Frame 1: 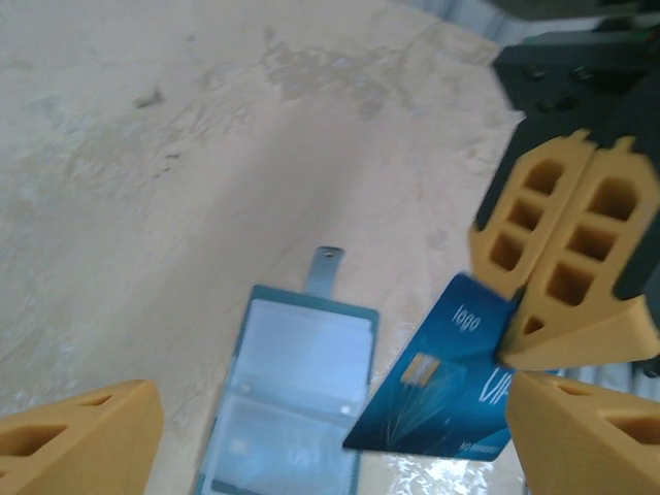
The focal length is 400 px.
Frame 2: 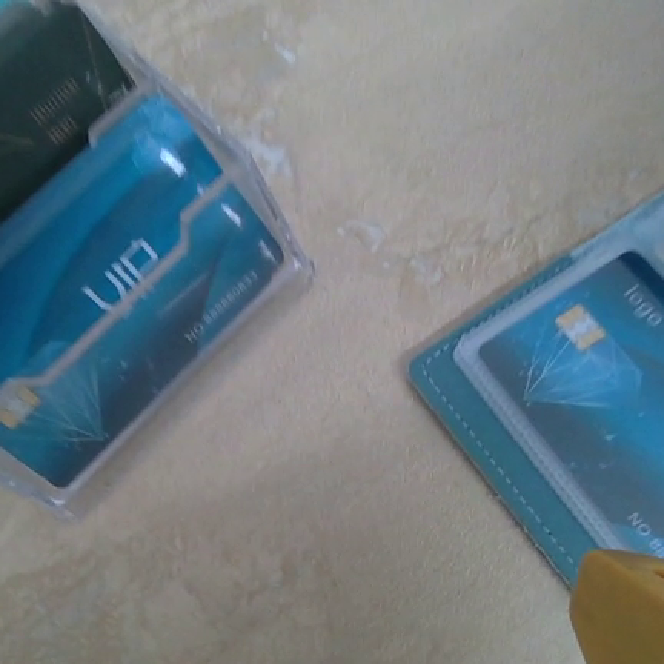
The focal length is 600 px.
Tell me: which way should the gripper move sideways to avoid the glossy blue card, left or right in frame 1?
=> left
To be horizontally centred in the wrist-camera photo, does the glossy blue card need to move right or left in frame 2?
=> right
